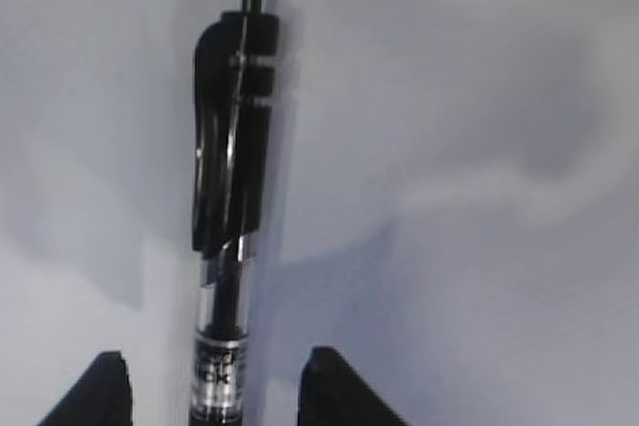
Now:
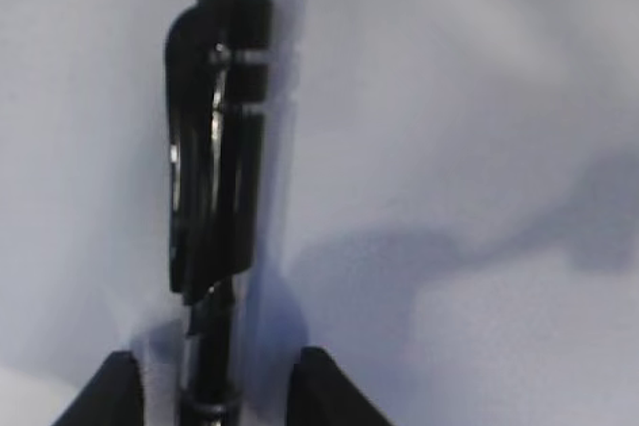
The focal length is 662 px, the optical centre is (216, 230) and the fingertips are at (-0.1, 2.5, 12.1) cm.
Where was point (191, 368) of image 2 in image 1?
[207, 312]
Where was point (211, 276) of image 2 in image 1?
[226, 236]
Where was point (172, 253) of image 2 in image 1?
[194, 220]
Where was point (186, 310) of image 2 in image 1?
[204, 264]
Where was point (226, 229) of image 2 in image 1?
[238, 199]
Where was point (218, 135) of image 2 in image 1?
[234, 123]
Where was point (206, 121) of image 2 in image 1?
[225, 110]
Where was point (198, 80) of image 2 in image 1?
[219, 78]
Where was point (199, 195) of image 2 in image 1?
[218, 171]
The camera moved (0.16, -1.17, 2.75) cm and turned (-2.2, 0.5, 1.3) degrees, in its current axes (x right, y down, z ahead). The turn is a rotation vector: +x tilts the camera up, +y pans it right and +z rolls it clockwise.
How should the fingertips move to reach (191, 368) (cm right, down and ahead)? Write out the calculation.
Same point in image 1: (207, 312)
Lens distortion: small
With the camera's turn undone = (207, 312) rotated by (2.2, -0.5, -1.3) degrees = (203, 287)
Shift in y = 287 - 368 = -81 px
Pixels from centre = 287 - 230 = 57 px
Depth = (focal length * move down - pixels from centre * move ahead) / shift = (662 * (-1.17) - 57 * 2.75) / (-81) = (-774.54 - 156.75) / (-81) = -931.29 / (-81) = 11.5 cm
Right of the camera = (x - centre x) * depth / focal length = (191 - 216) * 11.5 / 662 = -0.4 cm
Down from the camera = (y - centre y) * depth / focal length = (368 - 230) * 11.5 / 662 = 2.4 cm
From the fingertips = (right, down, depth) - fingertips = (-0.4, 2.4, 11.5) - (-0.1, 2.5, 12.1) = (-0.3, -0.1, -0.6) cm
Between the fingers? yes
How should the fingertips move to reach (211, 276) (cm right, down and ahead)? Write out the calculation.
Same point in image 1: (226, 236)
Lens distortion: small
With the camera's turn undone = (226, 236) rotated by (2.2, -0.5, -1.3) degrees = (220, 210)
Shift in y = 210 - 276 = -66 px
Pixels from centre = 210 - 230 = -20 px
Depth = (focal length * move down - pixels from centre * move ahead) / shift = (662 * (-1.17) - (-20) * 2.75) / (-66) = (-774.54 - (-55)) / (-66) = -719.54 / (-66) = 10.9 cm
Right of the camera = (x - centre x) * depth / focal length = (211 - 216) * 10.9 / 662 = -0.1 cm
Down from the camera = (y - centre y) * depth / focal length = (276 - 230) * 10.9 / 662 = 0.8 cm
From the fingertips = (right, down, depth) - fingertips = (-0.1, 0.8, 10.9) - (-0.1, 2.5, 12.1) = (0.0, -1.7, -1.2) cm
Between the fingers? no
